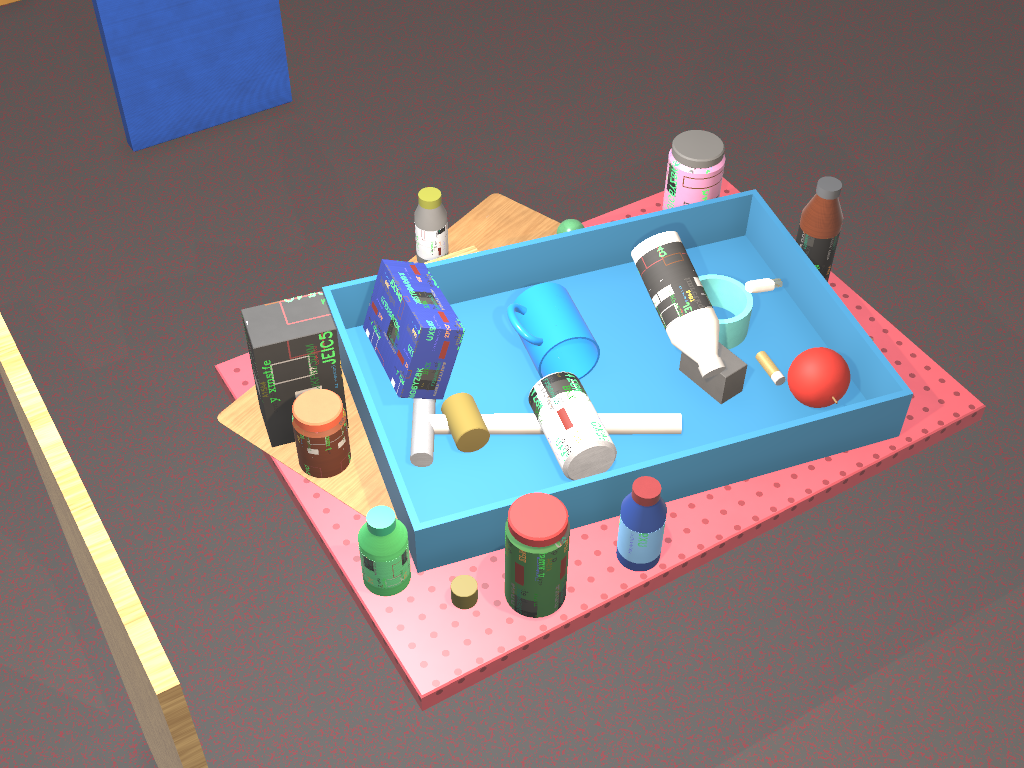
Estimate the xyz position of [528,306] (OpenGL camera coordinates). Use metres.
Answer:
(0.020, 0.095, -1.609)

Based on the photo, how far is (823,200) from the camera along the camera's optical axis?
163.7cm

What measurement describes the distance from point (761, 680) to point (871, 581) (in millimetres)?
301

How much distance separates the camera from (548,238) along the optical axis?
5.566 ft

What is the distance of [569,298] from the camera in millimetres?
1625

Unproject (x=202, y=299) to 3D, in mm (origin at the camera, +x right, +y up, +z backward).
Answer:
(-669, 183, -2834)

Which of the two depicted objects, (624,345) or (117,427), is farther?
(117,427)

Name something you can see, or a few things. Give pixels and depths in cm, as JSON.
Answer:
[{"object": "box", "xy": [291, 357], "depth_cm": 145.5}]

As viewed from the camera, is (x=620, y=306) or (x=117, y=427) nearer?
(x=620, y=306)

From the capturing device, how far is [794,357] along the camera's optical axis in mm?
1652

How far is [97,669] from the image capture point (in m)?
2.206

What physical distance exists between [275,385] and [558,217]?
5.409 ft

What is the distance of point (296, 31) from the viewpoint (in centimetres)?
357.2

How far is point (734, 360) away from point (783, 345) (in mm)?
118

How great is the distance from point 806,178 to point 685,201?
1484 mm

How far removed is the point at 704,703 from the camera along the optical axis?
2171mm

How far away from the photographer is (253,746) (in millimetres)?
2111

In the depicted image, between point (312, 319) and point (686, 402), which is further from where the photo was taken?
point (686, 402)
